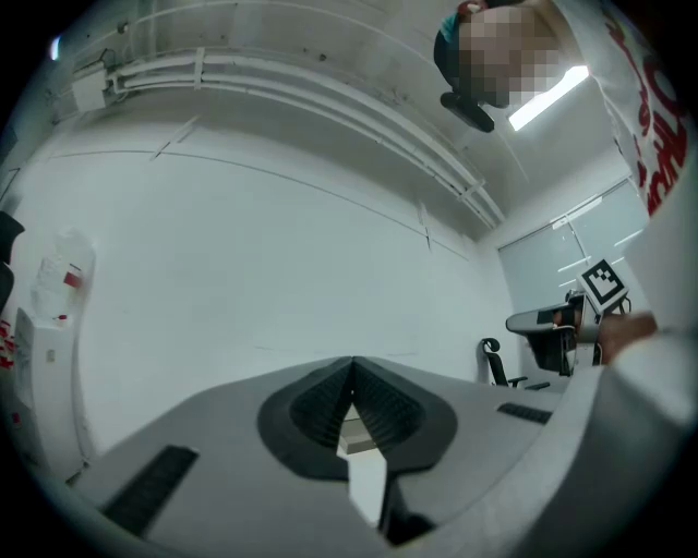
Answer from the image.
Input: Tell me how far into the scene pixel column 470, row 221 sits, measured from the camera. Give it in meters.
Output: 2.442 m.
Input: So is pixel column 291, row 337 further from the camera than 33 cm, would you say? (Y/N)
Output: Y.
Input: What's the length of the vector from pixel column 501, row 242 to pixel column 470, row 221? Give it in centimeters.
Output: 69.8 cm.
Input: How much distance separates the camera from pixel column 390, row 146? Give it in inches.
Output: 48.3 in.
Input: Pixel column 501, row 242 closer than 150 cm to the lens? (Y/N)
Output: N.
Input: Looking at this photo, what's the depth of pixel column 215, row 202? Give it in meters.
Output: 0.717 m.
